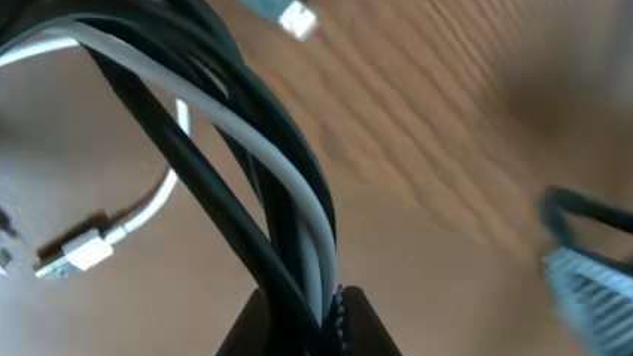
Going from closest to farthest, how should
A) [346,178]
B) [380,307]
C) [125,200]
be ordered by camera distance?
[125,200] → [346,178] → [380,307]

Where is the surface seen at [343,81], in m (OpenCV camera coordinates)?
(0.012, -0.045, 0.223)

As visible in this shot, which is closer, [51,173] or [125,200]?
[51,173]

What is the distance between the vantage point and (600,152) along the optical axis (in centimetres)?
41.0

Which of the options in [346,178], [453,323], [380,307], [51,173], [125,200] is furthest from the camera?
[453,323]

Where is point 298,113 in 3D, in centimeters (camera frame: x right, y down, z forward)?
(-0.8, -2.9, 21.7)

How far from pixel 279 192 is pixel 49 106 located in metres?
0.109

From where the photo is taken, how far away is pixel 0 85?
0.488 ft

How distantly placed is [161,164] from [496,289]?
33.0cm

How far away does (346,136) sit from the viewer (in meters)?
0.240

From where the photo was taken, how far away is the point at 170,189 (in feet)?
0.657

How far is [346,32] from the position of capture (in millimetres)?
210

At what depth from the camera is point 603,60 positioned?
1.123ft

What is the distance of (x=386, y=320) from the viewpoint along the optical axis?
1.133 feet

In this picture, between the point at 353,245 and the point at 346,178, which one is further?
the point at 353,245

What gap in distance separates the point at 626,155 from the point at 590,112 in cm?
11.1

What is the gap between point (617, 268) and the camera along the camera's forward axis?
7.75 inches

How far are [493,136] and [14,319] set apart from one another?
0.898 ft

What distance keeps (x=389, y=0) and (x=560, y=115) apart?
7.67 inches

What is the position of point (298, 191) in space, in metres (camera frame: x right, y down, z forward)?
(-0.003, 0.002, 0.092)

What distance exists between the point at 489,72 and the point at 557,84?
7.8 centimetres

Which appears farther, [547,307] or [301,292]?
[547,307]

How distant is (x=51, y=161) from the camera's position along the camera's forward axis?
16.9 cm
